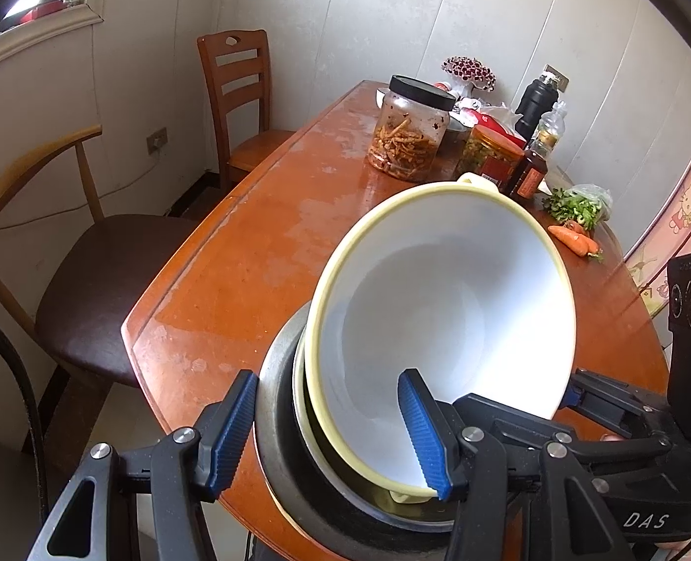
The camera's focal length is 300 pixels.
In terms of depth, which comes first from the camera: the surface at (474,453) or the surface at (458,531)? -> surface at (458,531)
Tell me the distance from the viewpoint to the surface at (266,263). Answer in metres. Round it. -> 0.25
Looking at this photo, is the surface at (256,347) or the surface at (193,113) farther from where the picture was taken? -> surface at (193,113)
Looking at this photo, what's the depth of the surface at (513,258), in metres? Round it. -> 0.12
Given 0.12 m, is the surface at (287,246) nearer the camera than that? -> No
